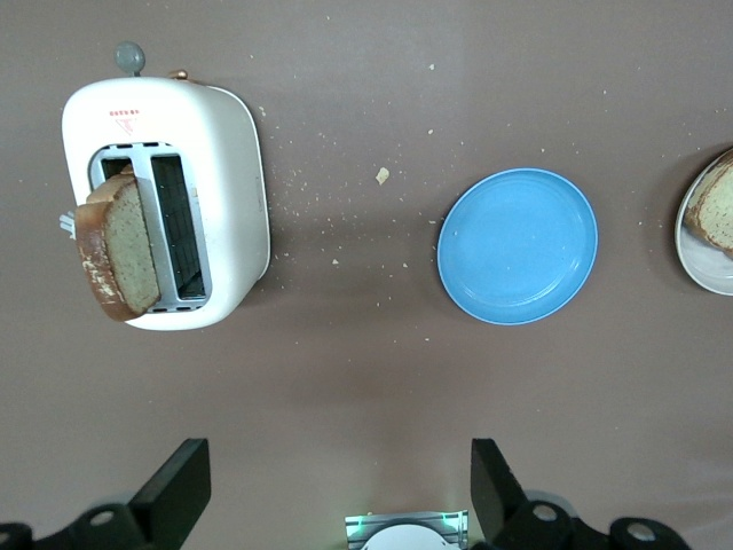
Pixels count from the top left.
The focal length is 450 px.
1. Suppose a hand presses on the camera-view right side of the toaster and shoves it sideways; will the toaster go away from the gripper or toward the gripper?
away from the gripper
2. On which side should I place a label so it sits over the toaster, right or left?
left
